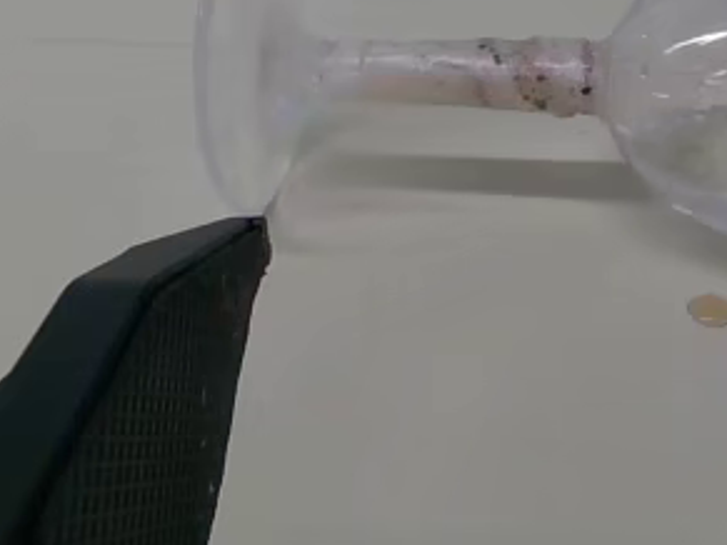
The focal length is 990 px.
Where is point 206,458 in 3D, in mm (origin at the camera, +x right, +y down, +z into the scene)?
(-13, 15, 88)

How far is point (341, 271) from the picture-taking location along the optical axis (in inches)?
8.68

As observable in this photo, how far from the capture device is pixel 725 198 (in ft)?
0.727

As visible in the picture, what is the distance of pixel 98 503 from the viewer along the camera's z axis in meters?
0.069

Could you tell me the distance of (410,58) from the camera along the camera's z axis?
23.3cm

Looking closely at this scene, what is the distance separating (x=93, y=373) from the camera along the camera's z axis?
71 mm

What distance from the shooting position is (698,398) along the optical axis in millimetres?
184

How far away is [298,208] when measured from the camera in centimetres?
23.8

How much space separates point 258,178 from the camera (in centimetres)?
24.9

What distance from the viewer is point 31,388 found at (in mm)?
71

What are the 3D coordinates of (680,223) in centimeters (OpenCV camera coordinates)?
(7.3, -1.1, 22.0)

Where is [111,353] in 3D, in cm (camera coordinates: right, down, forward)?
(-1.7, 0.5, 7.2)
